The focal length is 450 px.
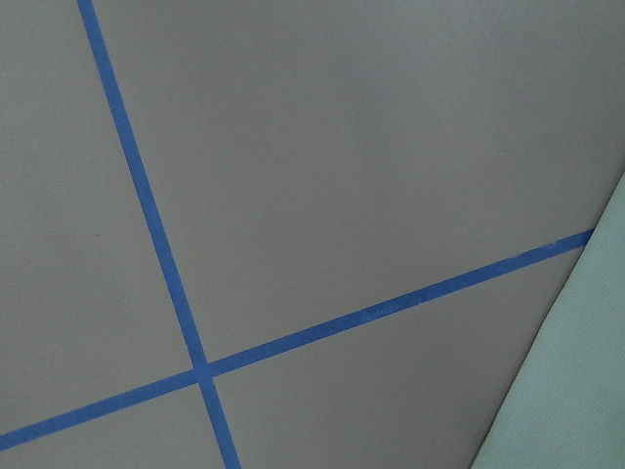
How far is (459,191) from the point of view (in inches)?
13.12

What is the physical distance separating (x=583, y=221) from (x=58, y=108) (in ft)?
1.28

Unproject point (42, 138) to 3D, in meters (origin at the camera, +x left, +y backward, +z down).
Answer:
(0.192, -0.321, -0.070)

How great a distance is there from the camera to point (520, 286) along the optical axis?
33.2cm

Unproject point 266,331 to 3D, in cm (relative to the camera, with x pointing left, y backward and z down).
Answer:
(3.3, -32.0, 6.7)

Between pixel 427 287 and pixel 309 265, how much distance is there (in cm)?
8.7

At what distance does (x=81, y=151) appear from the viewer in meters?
0.32

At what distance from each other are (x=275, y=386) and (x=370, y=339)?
0.07 meters

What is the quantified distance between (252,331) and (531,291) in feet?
0.67

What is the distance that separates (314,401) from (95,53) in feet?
0.97

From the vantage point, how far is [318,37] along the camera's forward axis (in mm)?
336

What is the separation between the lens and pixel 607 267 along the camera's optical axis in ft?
1.09

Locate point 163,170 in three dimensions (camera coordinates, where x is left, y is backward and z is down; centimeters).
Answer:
(10.6, -32.4, -4.7)

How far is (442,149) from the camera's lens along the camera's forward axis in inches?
13.18

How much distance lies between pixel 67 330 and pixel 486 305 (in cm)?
29.7

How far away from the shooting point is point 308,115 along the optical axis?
1.087ft

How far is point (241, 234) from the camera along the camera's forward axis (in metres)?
0.32

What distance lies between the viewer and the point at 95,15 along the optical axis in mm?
329
